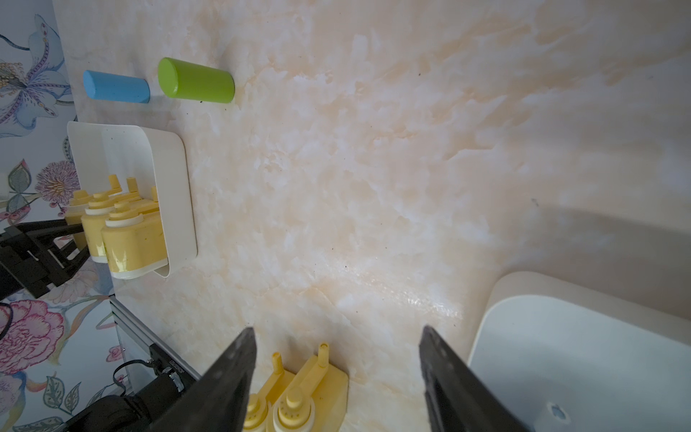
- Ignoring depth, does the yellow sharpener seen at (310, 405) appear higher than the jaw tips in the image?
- No.
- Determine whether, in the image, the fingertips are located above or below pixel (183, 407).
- Above.
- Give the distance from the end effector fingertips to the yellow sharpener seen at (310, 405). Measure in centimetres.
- 15.7 centimetres.
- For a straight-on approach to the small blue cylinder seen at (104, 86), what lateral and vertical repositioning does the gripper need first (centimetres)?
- Left by 27.8 centimetres / up by 8.0 centimetres.
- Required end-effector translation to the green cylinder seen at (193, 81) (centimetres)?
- Left by 12.8 centimetres / up by 8.5 centimetres / forward by 17.1 centimetres.
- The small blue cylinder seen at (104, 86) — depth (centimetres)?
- 28.4 centimetres.
